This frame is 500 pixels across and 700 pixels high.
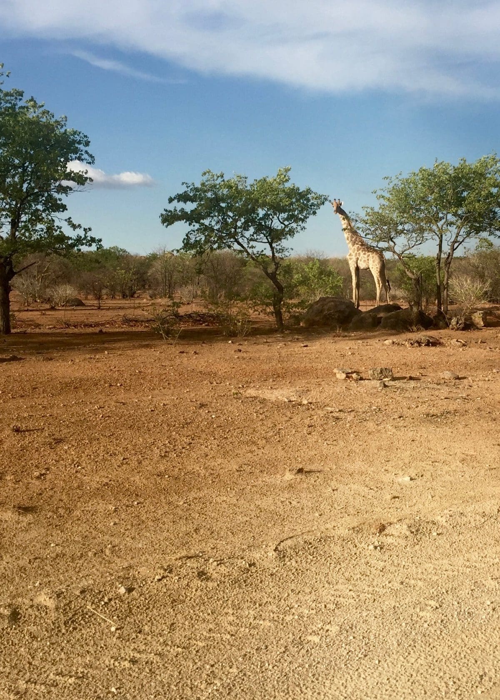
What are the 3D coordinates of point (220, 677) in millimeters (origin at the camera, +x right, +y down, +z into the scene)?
(-123, 1365, 2676)

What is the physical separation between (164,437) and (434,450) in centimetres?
254

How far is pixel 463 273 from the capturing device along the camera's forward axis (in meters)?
32.6

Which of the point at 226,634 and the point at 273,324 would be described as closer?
the point at 226,634

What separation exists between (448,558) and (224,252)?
107 feet

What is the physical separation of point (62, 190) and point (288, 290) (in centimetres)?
639

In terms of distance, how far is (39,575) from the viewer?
3537mm

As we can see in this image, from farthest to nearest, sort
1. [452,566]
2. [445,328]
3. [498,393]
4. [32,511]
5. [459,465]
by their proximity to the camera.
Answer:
[445,328] > [498,393] > [459,465] > [32,511] > [452,566]

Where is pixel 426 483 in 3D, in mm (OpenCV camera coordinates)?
(1358, 1029, 4934)

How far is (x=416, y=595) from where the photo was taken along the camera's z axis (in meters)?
3.32

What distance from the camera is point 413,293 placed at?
22.0m

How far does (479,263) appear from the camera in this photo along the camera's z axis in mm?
32344

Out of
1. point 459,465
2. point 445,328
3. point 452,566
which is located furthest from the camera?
point 445,328

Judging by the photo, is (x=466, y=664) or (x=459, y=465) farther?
(x=459, y=465)

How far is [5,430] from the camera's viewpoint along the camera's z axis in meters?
6.31

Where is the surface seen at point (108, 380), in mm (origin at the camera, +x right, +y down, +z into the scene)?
(-2017, 434, 9141)

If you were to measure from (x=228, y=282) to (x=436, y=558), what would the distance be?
26489 mm

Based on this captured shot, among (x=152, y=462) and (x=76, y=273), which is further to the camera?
(x=76, y=273)

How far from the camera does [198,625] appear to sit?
121 inches

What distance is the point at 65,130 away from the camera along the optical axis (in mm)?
14703

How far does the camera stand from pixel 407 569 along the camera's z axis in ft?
11.8

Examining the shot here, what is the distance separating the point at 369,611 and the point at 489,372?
7657mm

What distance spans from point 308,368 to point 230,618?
743 centimetres
